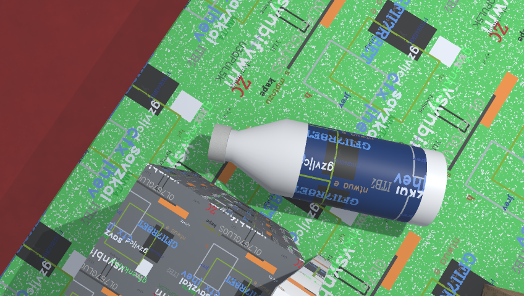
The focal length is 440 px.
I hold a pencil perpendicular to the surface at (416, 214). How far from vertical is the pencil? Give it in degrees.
48°
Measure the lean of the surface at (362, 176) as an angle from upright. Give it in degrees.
83°
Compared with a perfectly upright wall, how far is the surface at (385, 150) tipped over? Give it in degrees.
51°
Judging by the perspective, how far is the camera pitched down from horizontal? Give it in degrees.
85°
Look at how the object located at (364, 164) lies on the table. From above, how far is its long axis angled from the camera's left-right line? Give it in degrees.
12°
